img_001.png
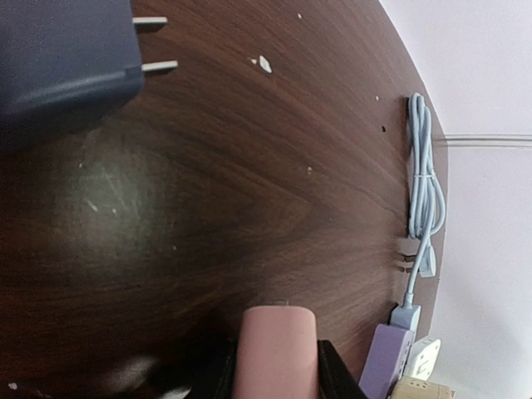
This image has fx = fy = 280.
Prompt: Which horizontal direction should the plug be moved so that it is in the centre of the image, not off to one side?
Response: Left

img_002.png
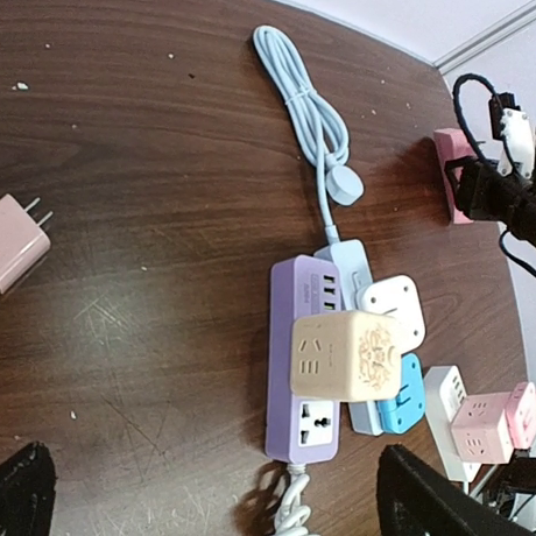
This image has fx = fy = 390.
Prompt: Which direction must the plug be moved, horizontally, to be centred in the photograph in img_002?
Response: Right

